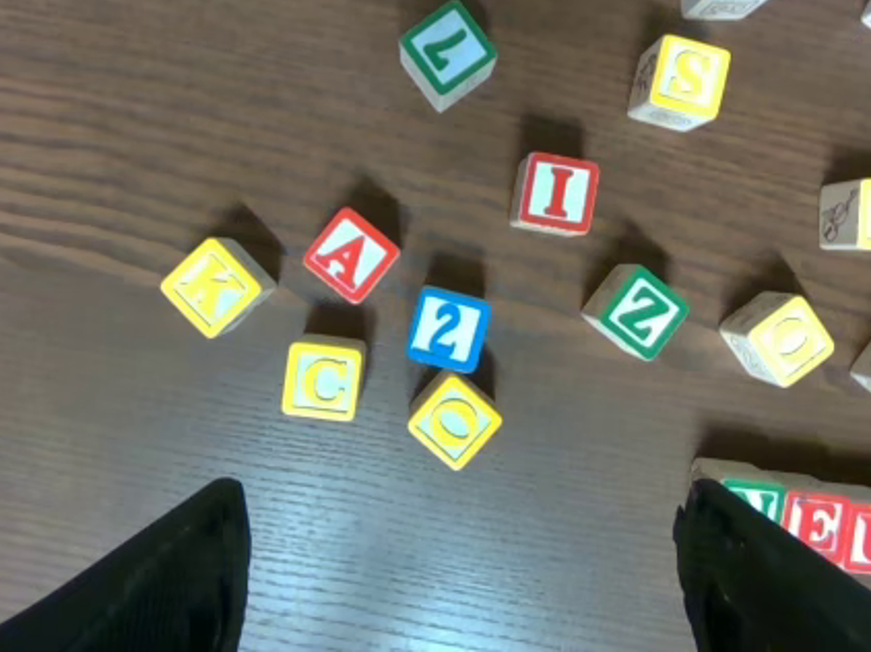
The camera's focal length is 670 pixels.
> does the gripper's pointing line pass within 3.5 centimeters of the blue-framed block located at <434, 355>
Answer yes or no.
No.
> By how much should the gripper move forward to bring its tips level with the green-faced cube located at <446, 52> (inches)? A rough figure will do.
Something like 8 inches.
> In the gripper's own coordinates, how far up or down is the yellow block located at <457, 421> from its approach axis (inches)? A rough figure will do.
It's 4 inches down in the gripper's frame.
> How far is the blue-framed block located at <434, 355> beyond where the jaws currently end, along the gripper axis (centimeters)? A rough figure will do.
Something like 16 centimeters.
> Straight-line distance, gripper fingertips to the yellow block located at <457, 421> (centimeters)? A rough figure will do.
18 centimeters in a straight line.
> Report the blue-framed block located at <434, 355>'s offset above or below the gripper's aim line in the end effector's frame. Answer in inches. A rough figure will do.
Go 3 inches down.
